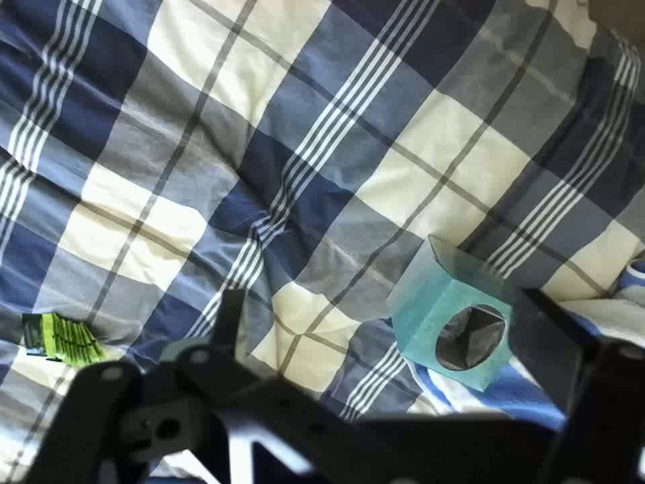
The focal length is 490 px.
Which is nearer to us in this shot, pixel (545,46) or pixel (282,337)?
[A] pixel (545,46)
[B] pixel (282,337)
[A] pixel (545,46)
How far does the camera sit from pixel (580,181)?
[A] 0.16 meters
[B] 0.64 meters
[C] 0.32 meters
[B] 0.64 meters
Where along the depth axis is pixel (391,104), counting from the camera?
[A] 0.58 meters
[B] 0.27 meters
[A] 0.58 meters
